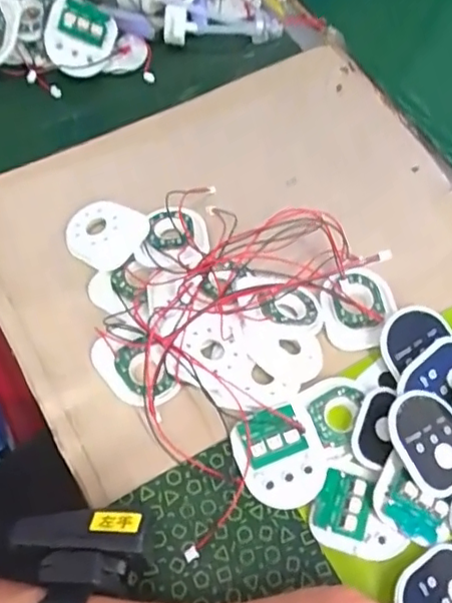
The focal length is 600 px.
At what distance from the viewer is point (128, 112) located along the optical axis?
0.489m

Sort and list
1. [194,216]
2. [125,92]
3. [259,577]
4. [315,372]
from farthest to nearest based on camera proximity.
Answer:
[125,92], [194,216], [315,372], [259,577]

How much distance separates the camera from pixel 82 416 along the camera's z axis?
1.192 ft

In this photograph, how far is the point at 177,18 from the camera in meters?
0.491

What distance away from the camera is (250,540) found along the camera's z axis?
1.090ft

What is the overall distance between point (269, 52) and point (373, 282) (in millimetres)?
232

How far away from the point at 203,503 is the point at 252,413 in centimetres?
5.9

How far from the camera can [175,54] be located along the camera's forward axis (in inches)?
19.69

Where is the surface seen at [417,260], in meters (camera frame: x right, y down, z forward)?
(0.139, -0.029, 0.438)

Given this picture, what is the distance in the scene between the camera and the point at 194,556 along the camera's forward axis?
324mm

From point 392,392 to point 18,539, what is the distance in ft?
0.736

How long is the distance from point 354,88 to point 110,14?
0.206 meters

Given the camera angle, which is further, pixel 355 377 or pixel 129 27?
pixel 129 27

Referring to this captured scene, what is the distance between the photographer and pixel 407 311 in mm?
380

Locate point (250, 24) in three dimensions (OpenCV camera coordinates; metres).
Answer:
(0.020, -0.228, 0.513)

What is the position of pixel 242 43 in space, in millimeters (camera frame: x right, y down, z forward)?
(13, -213, 515)

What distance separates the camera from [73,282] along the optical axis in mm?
411

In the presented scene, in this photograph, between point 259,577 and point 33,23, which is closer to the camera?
point 259,577

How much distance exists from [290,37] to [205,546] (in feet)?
1.326

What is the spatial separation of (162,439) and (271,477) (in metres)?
0.067

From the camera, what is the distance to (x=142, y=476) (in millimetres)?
347

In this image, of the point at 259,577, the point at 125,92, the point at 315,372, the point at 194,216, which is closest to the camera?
the point at 259,577

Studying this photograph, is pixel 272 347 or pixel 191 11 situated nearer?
pixel 272 347
